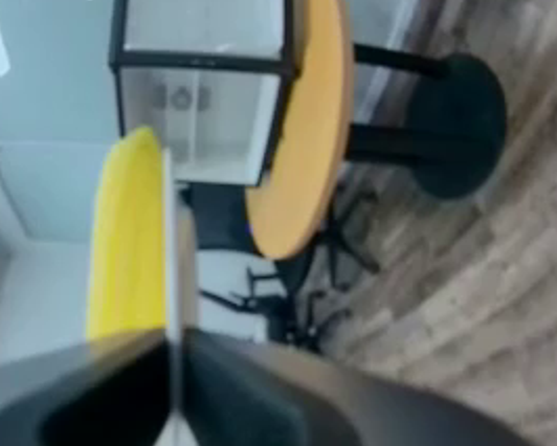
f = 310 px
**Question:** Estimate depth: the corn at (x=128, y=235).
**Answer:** 12.7 cm

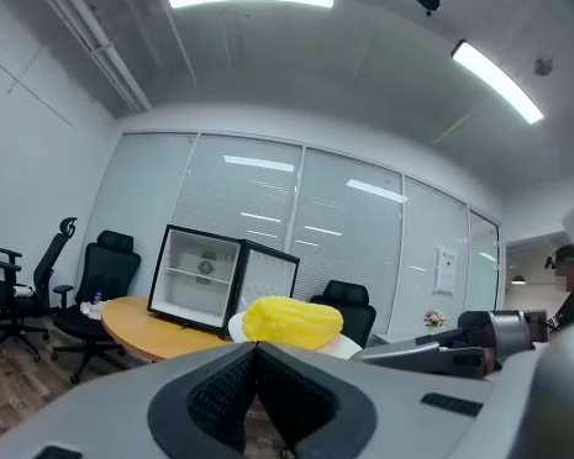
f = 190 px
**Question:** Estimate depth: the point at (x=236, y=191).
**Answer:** 165.3 cm

